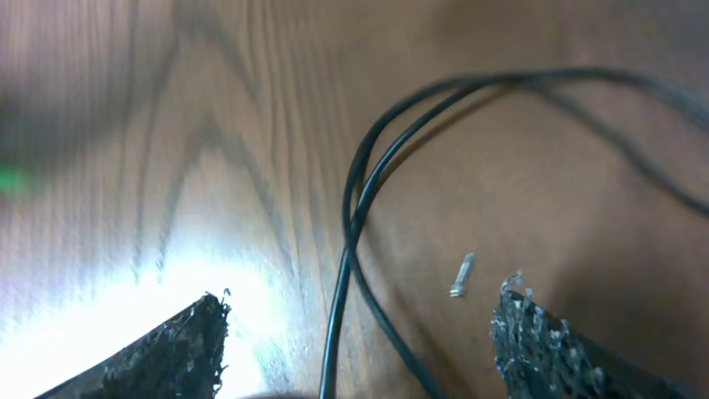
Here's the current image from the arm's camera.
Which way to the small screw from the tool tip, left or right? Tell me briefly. right
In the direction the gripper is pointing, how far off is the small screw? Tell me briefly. Looks like 8.1 cm.
